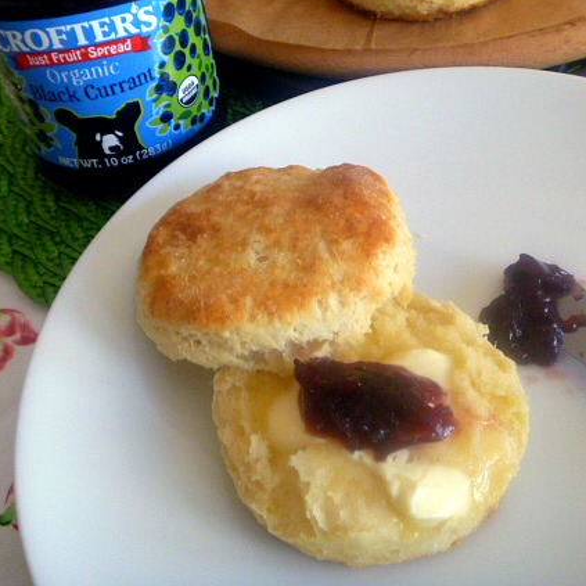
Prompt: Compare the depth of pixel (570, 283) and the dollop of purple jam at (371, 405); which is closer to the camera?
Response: dollop of purple jam at (371, 405)

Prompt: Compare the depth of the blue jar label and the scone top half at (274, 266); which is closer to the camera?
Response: scone top half

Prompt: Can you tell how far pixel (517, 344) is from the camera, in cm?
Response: 28.0

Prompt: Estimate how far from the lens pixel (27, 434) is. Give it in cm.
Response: 25.6

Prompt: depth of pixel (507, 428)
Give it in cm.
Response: 25.1

